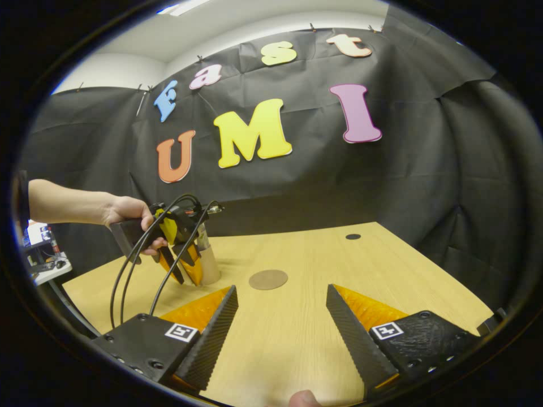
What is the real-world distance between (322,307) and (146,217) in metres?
0.363

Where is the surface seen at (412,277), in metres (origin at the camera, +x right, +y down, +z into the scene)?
(0.279, 0.168, 0.251)

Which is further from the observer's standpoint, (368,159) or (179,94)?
(179,94)

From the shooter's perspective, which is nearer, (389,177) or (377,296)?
(377,296)

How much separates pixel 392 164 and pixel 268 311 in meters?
0.702

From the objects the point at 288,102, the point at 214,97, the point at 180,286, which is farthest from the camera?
the point at 214,97

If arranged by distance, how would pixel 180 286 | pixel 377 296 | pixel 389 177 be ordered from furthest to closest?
pixel 389 177 > pixel 180 286 > pixel 377 296

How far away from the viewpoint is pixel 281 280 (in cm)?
38.7

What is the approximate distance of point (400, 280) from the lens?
26.1 cm

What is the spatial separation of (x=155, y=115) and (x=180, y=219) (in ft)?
4.225

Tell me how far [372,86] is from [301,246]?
2.721 feet

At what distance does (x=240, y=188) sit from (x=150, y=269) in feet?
1.787

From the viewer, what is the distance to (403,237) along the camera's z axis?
0.597 metres

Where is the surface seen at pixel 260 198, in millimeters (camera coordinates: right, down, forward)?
(-48, -24, 788)

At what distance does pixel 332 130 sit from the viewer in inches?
25.51

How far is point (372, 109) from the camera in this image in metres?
0.567

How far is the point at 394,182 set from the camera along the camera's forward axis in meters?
0.597

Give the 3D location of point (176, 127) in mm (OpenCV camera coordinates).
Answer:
(-613, -552, 947)

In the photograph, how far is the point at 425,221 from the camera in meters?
0.535

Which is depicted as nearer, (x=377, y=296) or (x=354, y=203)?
(x=377, y=296)

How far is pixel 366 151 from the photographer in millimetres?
618

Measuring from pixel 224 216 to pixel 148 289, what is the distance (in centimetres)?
53.9

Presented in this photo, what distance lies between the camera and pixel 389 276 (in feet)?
0.942
